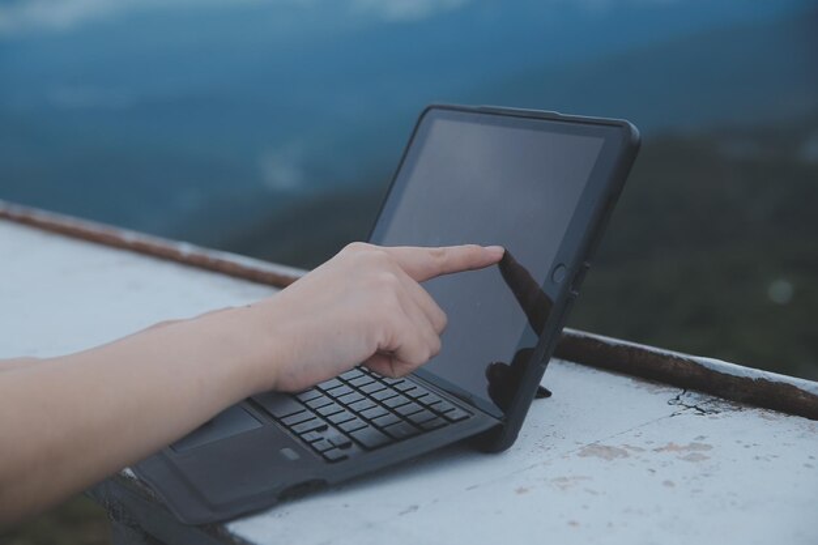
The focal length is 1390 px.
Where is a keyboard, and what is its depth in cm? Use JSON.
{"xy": [359, 412], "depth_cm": 74.7}
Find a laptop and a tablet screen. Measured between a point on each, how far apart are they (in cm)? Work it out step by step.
Laptop: at (484, 310), depth ≈ 78.5 cm
Tablet screen: at (489, 209), depth ≈ 81.2 cm
Difference in the image plane ≈ 5.8 cm
Depth difference = 81.2 - 78.5 = 2.7 cm
Distance = sqrt(difference in the image plane^2 + depth difference^2) = sqrt(5.8^2 + 2.7^2) = 6.4 cm
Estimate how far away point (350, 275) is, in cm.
73.5
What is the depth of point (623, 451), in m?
0.731
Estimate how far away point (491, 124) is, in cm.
85.0
